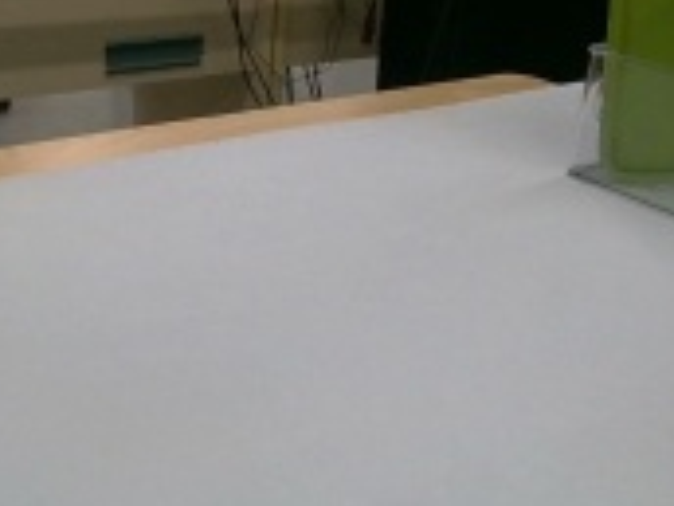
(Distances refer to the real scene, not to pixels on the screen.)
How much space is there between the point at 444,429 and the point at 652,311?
5.17 inches

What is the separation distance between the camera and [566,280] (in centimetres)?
37.7

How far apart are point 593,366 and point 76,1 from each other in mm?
1352

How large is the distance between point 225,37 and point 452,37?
1.620ft

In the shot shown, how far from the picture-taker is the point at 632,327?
0.346m

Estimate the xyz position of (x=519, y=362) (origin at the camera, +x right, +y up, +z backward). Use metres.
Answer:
(0.064, -0.039, -0.314)

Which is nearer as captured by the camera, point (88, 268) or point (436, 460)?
point (436, 460)

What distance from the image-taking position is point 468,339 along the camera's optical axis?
0.323m

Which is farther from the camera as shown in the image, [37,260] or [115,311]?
[37,260]

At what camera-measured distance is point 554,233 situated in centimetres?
42.3

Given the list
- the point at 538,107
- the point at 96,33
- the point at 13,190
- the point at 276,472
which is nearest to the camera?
the point at 276,472

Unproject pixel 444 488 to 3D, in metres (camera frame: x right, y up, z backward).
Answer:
(0.030, -0.067, -0.248)

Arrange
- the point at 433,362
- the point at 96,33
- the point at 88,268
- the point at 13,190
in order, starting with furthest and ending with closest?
the point at 96,33 → the point at 13,190 → the point at 88,268 → the point at 433,362

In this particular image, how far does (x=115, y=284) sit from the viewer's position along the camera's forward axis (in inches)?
12.92

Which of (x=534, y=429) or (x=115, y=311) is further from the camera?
(x=115, y=311)

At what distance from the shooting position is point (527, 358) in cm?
31.6

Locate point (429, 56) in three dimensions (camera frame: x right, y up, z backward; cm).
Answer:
(15.2, 33.5, -146.9)

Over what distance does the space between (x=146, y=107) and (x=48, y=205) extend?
1.787m

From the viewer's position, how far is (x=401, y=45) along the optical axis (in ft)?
4.961

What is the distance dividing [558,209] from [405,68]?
1109 mm

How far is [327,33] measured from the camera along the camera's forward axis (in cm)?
180.0

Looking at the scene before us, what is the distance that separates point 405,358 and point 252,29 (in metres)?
1.484

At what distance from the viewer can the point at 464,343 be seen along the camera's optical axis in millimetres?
320
